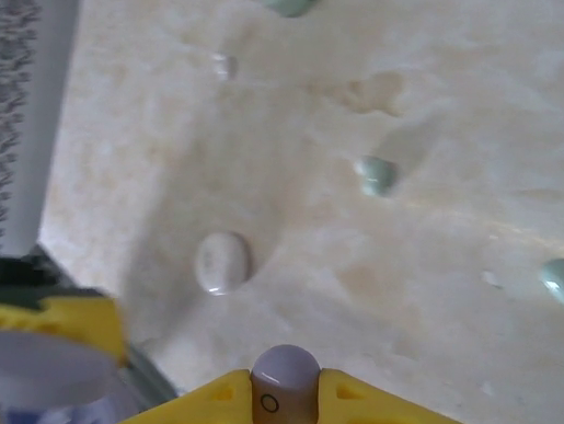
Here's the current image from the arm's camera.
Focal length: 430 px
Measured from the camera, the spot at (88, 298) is 18.3cm away.
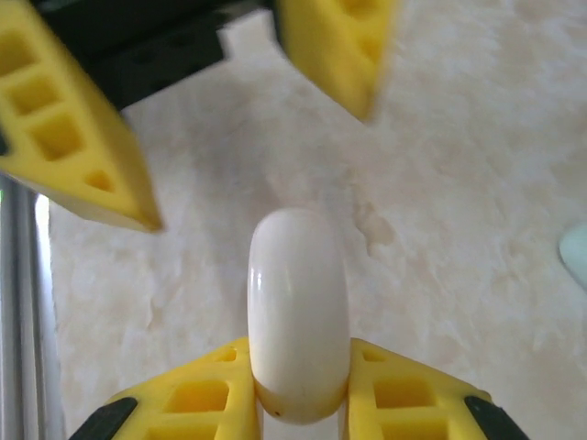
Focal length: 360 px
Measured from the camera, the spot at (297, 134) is 33.2cm away.
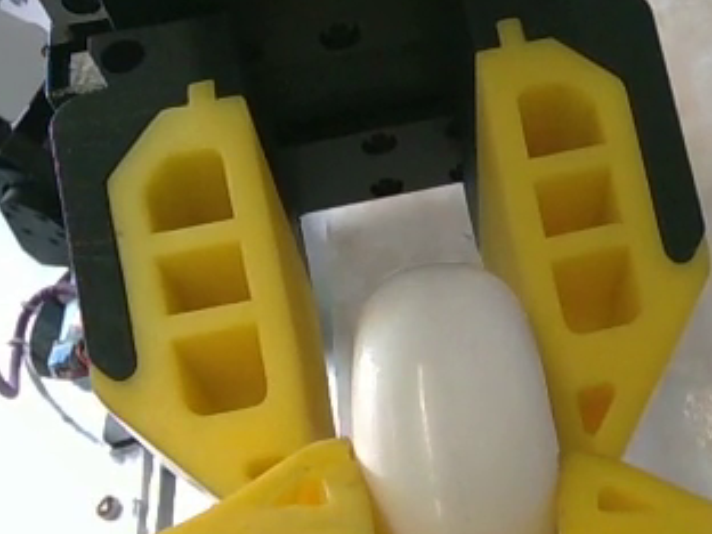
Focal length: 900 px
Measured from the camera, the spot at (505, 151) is 11.6cm away.
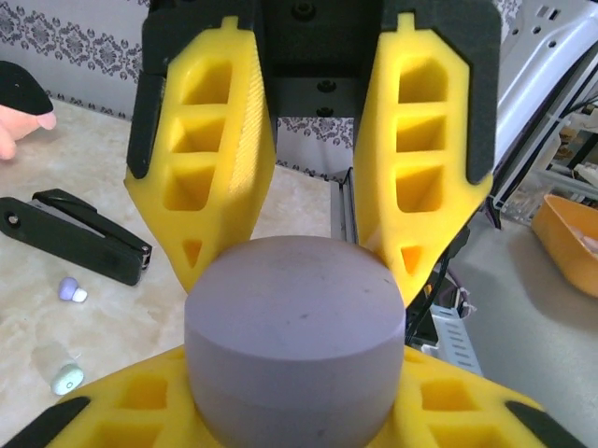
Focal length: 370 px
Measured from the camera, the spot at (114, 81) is 68.3cm away.
